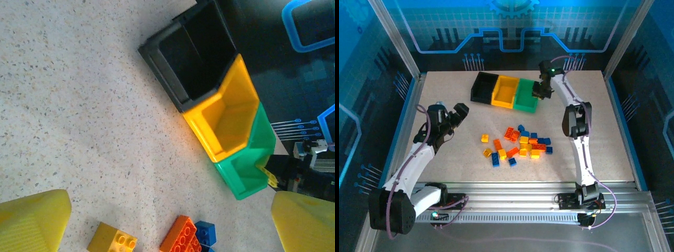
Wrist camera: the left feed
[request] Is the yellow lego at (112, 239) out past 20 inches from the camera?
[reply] Nope.
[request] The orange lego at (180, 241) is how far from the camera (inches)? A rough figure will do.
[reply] Roughly 12 inches.
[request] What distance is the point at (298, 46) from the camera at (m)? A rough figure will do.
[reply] Close to 0.47 metres.
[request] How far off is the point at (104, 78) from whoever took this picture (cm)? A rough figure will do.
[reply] Close to 27 centimetres.
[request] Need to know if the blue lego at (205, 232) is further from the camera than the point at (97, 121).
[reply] Yep.
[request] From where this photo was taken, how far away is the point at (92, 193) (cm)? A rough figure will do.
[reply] Roughly 24 centimetres from the viewpoint.
